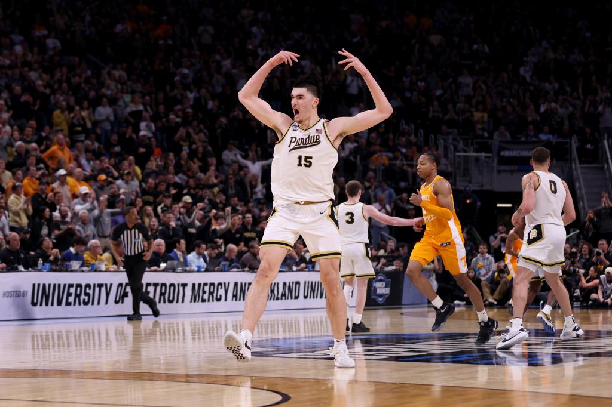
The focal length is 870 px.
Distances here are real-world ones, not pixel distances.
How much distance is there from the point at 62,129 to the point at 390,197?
9.11 metres

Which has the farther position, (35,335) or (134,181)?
(134,181)

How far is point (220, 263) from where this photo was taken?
64.1ft

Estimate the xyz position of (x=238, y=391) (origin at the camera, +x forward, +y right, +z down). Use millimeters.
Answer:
(6285, -491, 1365)

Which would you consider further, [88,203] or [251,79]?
[88,203]

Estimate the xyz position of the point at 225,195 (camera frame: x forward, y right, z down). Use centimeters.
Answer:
(2192, -203, -20)

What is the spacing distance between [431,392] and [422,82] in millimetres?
24835

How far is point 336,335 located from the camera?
7887 millimetres

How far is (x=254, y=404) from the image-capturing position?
5645 mm

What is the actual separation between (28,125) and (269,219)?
1329 cm

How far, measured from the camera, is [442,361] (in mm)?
8180

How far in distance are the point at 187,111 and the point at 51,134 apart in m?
4.62

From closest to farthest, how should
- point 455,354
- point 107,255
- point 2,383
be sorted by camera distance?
point 2,383, point 455,354, point 107,255

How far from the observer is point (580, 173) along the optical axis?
26672 mm

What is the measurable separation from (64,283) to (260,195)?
752 cm

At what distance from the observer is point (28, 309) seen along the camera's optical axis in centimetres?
1606

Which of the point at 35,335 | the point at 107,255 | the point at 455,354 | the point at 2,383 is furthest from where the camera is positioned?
the point at 107,255

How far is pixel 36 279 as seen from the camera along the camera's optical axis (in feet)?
52.7

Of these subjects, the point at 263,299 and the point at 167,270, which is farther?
the point at 167,270

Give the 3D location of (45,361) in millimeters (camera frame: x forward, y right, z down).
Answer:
(8789, -2634, 1600)

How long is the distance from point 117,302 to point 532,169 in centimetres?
1354

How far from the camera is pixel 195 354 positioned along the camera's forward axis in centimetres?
925

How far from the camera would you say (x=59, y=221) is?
17.5 meters
